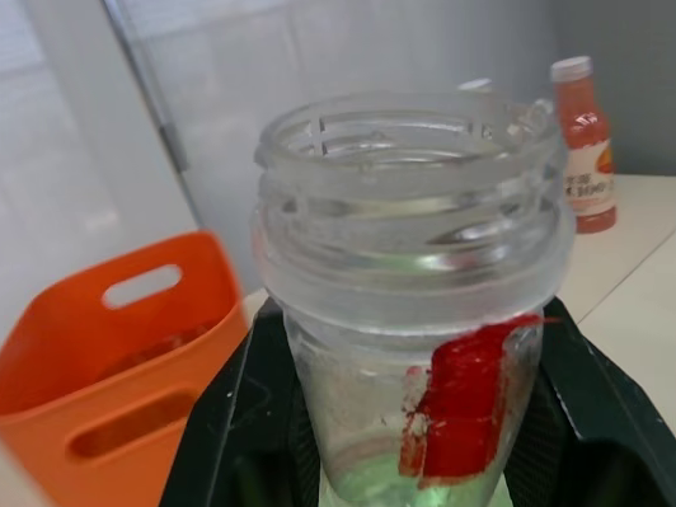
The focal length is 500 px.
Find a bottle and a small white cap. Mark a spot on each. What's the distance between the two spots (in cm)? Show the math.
Bottle: at (591, 168), depth ≈ 56.5 cm
Small white cap: at (573, 69), depth ≈ 54.9 cm
Gap in the image plane ≈ 11.1 cm
Depth gap = 56.5 - 54.9 = 1.6 cm
Straight-line distance = √(gap in the image plane² + depth gap²) = √(11.1² + 1.6²) = 11.2 cm
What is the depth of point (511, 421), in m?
0.06
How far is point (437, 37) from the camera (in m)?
0.82
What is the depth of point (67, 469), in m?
0.30
